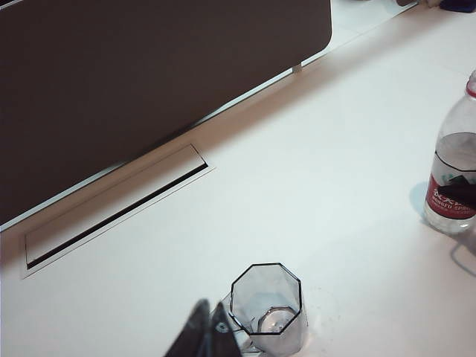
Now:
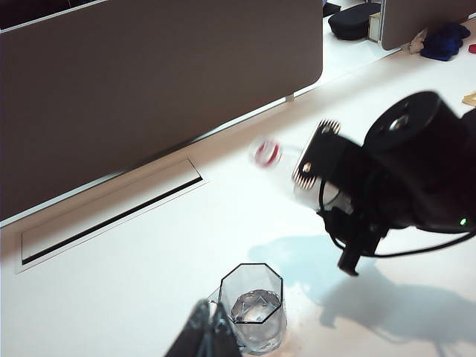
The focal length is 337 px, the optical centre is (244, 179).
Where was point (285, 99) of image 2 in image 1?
[292, 70]
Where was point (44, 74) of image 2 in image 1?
[24, 64]
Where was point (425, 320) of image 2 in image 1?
[464, 315]
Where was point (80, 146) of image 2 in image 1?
[74, 140]
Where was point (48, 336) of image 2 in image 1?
[57, 346]
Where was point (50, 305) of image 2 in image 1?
[56, 312]
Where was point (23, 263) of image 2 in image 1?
[28, 267]
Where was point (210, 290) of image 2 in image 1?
[222, 289]
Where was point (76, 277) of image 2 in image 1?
[81, 280]
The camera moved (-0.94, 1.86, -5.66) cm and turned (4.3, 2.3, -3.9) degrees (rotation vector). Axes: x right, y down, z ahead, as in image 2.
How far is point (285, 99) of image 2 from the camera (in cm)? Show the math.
Match in image 1: (292, 70)
Lens distortion: small
With the camera's turn undone = (292, 70) rotated by (-4.3, -2.3, 3.9) degrees = (284, 101)
Disparity in y = 101 - 99 = 2 px, too small to triangulate
Depth by eye: about 92.5 cm
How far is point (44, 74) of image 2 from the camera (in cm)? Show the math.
Match in image 1: (24, 64)
Lens distortion: small
With the camera's turn undone = (24, 64) rotated by (-4.3, -2.3, 3.9) degrees = (17, 74)
Disparity in x = 17 - 44 = -27 px
Pixels from centre = 17 - 244 = -227 px
Depth = (focal length * move right - pixels from centre * move ahead) / disparity = (337 * (-0.94) - (-227) * (-5.66)) / (-27) = (-316.78 - 1284.82) / (-27) = -1601.6 / (-27) = 59.3 cm
